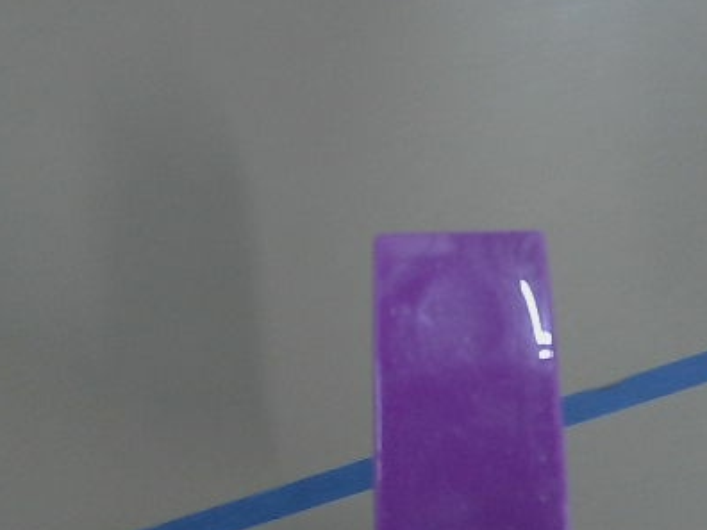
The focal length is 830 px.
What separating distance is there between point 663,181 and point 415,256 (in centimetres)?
16.8

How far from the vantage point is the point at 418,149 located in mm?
297

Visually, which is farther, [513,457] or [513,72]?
[513,72]

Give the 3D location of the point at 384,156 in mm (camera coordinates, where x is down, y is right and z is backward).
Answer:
(-39, 11, -297)

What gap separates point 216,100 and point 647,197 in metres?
0.16

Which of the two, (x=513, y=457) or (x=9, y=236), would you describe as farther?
(x=9, y=236)

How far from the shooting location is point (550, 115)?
297 millimetres

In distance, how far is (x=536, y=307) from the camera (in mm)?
154

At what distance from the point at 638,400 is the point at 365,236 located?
0.11m

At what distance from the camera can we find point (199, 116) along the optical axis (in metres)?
0.30

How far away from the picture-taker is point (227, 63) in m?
0.30

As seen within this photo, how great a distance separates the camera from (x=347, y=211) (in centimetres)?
29.5

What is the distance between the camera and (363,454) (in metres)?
0.28

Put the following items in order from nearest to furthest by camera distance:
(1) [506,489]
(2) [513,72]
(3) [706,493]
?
(1) [506,489] < (3) [706,493] < (2) [513,72]

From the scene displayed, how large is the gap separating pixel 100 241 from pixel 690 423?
214 mm

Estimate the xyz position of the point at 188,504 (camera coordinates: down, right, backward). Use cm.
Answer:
(8.0, -5.5, -28.4)

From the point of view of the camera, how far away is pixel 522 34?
0.30 metres

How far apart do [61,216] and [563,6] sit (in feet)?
0.64

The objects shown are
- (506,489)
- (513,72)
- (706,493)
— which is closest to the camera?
(506,489)

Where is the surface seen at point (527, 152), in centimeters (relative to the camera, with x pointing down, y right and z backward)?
(-4.1, 6.3, -29.5)

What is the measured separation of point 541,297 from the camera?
15.4cm

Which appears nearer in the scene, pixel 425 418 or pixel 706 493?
pixel 425 418

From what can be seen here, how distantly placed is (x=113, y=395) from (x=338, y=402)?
0.252 ft
